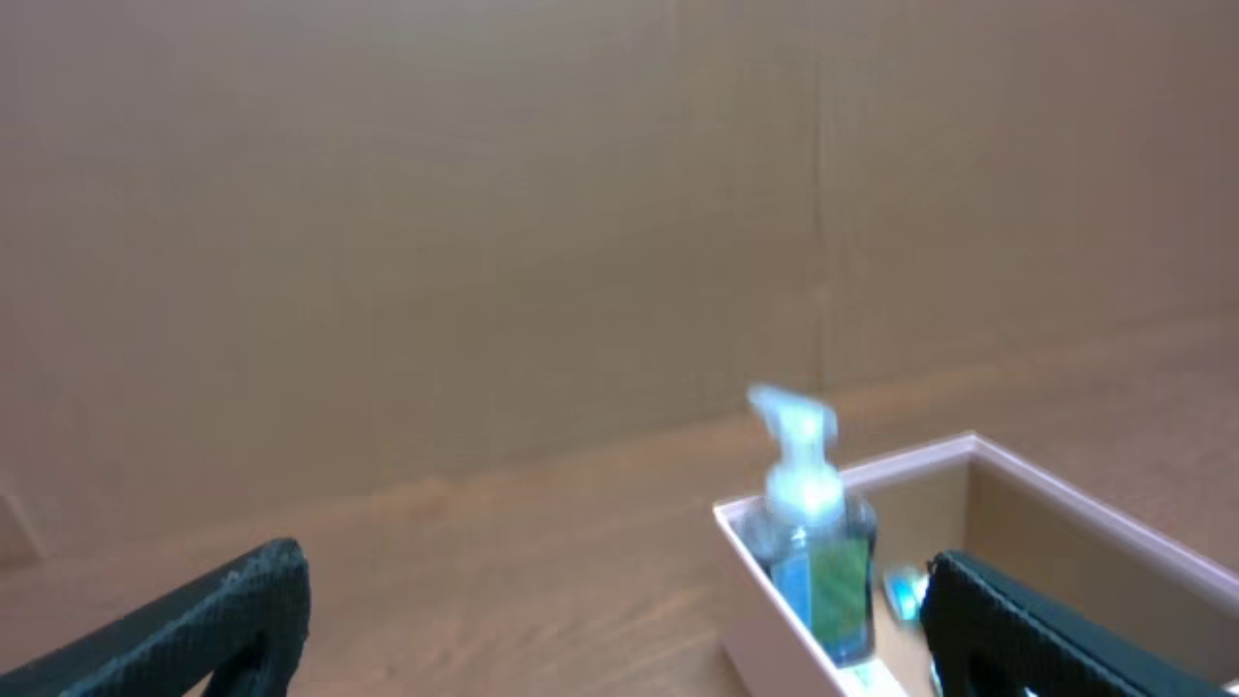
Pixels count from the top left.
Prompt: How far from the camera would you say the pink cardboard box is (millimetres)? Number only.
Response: 412

